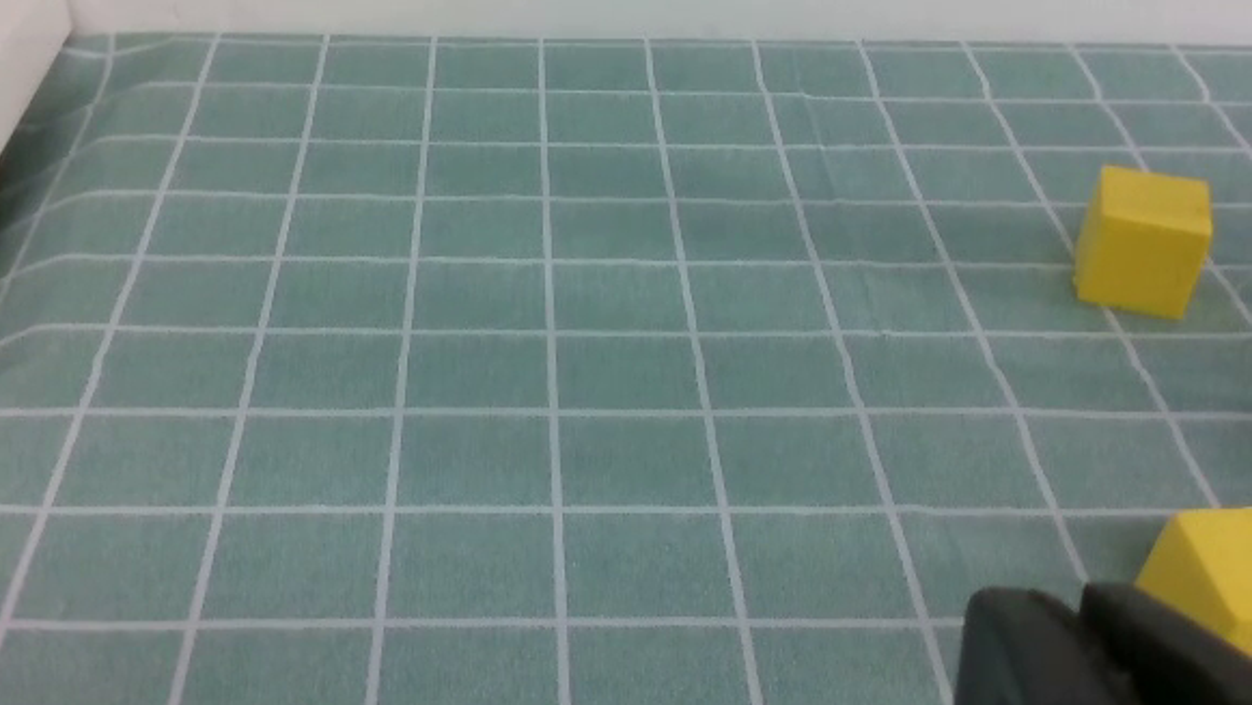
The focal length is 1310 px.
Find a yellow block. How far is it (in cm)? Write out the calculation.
Location: (1149, 227)
Opposite edges: (1131, 308), (1156, 175)
Apparent span = sqrt((1156 - 1131)^2 + (308 - 175)^2) = 135 px
Actual span: about 4.8 cm
Distance from the camera = focal length * actual span / apparent span = 1310 * 4.8 / 135 = 46.6 cm
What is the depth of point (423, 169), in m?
0.52
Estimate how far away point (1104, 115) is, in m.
0.57
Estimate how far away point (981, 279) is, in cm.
47.8
